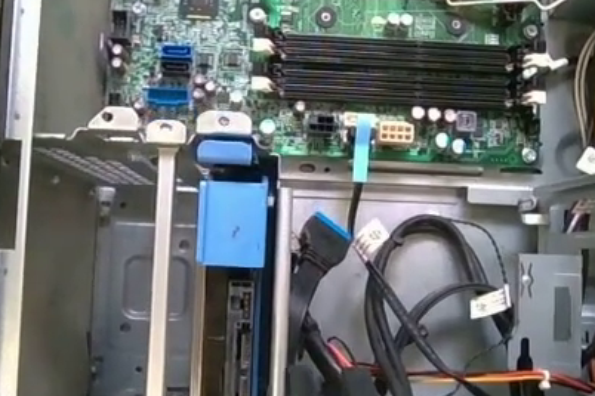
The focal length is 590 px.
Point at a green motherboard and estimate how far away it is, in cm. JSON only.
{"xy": [307, 24], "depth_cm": 33.1}
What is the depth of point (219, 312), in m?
0.186
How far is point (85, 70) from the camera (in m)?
0.275
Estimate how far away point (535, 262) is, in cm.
28.7
